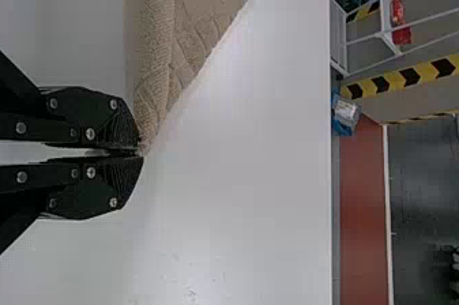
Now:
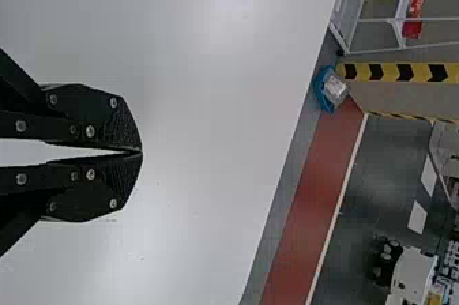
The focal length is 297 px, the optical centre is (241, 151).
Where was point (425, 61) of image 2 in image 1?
[427, 60]
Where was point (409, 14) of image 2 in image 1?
[394, 23]
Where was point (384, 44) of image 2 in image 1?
[380, 57]
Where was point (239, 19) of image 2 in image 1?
[248, 89]
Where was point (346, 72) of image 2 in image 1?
[352, 93]
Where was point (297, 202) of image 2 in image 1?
[345, 234]
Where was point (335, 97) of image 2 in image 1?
[349, 119]
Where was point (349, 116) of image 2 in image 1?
[368, 133]
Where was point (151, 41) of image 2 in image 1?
[174, 139]
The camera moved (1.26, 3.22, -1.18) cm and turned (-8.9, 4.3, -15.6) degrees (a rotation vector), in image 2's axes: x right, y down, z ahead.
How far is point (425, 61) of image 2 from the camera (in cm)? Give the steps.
Same point in image 1: (427, 60)
Lens distortion: small
Without the rotation = (427, 60) rotated by (8.9, -4.3, 15.6) degrees = (429, 65)
Shift in x = 429 - 425 = 4 px, too small to triangulate
Estimated depth ≈ 188.9 cm
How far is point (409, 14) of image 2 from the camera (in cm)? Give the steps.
Same point in image 1: (394, 23)
Lens distortion: small
Without the rotation = (394, 23) rotated by (8.9, -4.3, 15.6) degrees = (412, 17)
Shift in x = 412 - 409 = 3 px, too small to triangulate
Estimated depth ≈ 180.4 cm
